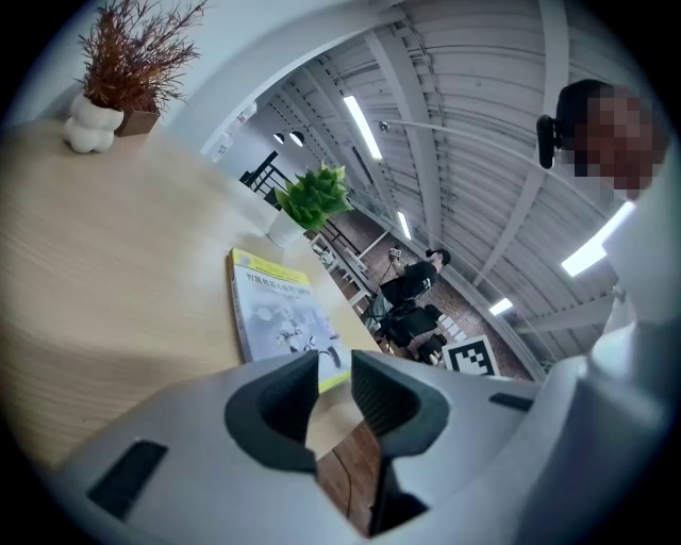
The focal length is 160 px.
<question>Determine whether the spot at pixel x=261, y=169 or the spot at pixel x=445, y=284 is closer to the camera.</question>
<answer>spot at pixel x=261, y=169</answer>
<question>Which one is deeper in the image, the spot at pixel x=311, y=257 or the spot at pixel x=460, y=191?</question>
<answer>spot at pixel x=460, y=191</answer>
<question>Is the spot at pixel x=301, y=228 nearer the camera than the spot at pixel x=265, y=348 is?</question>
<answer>No.</answer>
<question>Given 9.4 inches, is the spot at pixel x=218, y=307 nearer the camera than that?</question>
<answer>Yes.</answer>
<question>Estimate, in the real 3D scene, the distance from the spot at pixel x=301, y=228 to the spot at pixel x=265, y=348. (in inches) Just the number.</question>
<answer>14.9</answer>
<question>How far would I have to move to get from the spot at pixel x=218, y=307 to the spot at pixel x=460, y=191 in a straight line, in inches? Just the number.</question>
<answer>130.6</answer>
